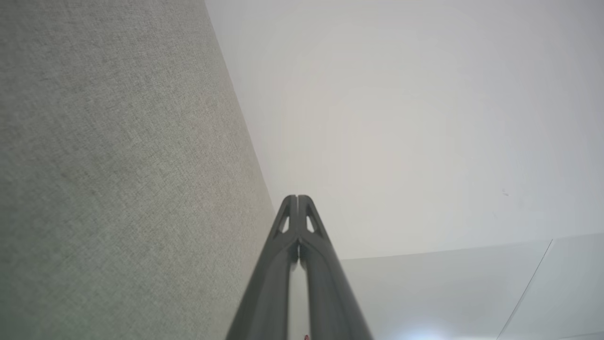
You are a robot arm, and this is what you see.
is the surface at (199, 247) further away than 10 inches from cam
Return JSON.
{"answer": false}
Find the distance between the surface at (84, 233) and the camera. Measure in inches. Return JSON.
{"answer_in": 5.0}
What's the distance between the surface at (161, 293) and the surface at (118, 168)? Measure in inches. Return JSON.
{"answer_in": 3.9}
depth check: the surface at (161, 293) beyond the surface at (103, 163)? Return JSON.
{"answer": true}
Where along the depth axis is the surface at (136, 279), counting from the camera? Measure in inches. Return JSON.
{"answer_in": 6.0}
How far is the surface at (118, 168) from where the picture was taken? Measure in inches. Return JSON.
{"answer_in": 6.0}
